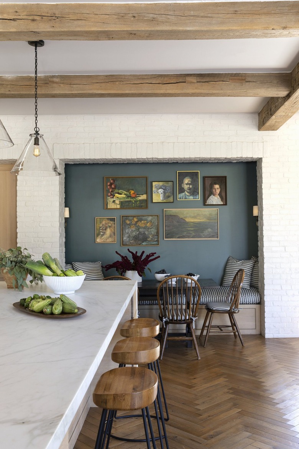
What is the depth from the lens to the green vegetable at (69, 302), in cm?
178.9
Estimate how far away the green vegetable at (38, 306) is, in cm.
177.2
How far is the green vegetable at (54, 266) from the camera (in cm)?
227.5
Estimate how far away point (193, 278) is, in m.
4.709
